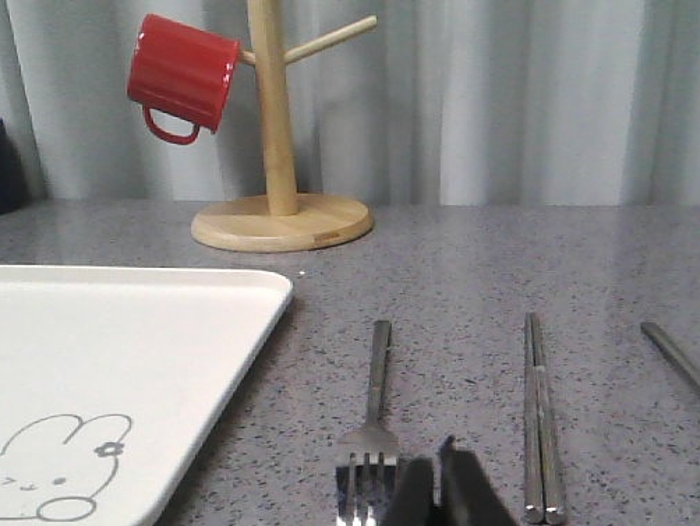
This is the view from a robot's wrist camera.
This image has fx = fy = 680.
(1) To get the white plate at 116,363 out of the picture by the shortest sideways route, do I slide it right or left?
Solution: left
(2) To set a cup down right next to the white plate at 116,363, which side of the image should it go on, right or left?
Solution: left
